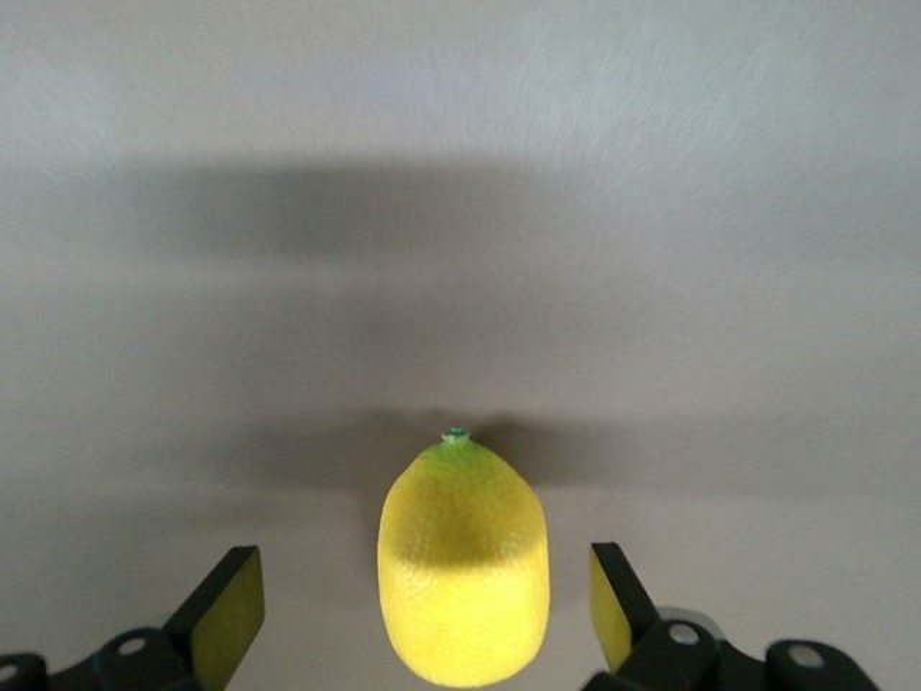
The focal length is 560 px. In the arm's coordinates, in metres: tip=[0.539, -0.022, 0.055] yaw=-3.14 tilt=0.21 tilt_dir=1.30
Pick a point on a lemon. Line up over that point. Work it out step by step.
Lemon: at (461, 563)
Where the gripper would land: (430, 532)
Offset right in the picture ≈ 0.009 m
Offset up in the picture ≈ -0.008 m
Picture right, in the arm's axes = (cos(yaw), sin(yaw)) = (cos(-3.14), sin(-3.14)) = (-1.000, -0.002)
Picture up, in the arm's axes = (-sin(yaw), cos(yaw)) = (0.002, -1.000)
Move = offset right · picture right + offset up · picture up = 0.009 · (-1.000, -0.002) + (-0.008) · (0.002, -1.000) = (-0.009, 0.008) m
New position = tip + move = (0.539, -0.022) + (-0.009, 0.008) = (0.530, -0.014) m
Distance to move = √((-0.009)² + 0.008²) = 0.012 m
Lined up before the move (within 0.02 m)? 0.012 < 0.02, so yes
